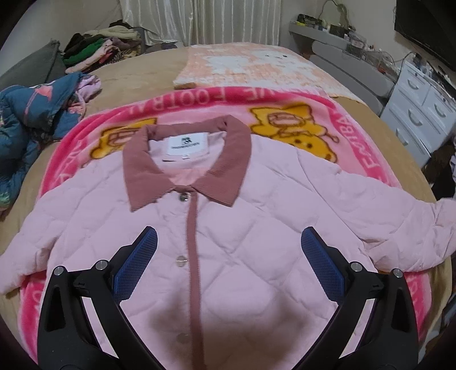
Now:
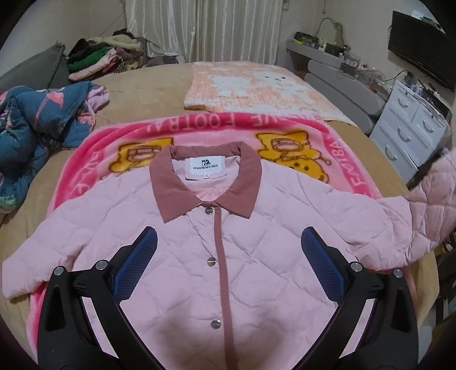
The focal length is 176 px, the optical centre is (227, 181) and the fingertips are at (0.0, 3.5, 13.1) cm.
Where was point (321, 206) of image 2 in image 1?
[326, 191]
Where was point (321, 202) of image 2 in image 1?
[326, 186]
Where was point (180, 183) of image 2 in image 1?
[152, 165]
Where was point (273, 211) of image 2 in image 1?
[264, 197]
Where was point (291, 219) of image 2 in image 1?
[288, 208]
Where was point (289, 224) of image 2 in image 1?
[284, 214]
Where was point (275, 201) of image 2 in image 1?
[267, 185]
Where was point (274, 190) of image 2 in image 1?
[267, 170]
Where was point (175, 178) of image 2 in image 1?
[147, 159]
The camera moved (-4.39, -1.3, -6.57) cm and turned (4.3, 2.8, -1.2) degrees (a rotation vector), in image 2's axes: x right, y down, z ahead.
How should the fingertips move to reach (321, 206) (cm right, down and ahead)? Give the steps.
In image 1: (326, 191)
Lens distortion: too large to triangulate
Estimated depth ≈ 30.9 cm
Right of the camera ≈ 18.4 cm
Down from the camera ≈ 5.0 cm
From the fingertips = (right, down, depth) - fingertips = (18.4, 5.0, 30.9) - (0.0, 3.5, 13.1) = (18.4, 1.5, 17.8) cm
Would the fingertips close on that exact spot? no
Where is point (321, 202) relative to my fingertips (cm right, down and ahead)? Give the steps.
In image 1: (326, 186)
Lens distortion: too large to triangulate
Estimated depth ≈ 31.5 cm
Right of the camera ≈ 18.6 cm
Down from the camera ≈ 4.3 cm
From the fingertips = (right, down, depth) - fingertips = (18.6, 4.3, 31.5) - (0.0, 3.5, 13.1) = (18.6, 0.8, 18.4) cm
Would the fingertips close on that exact spot? no
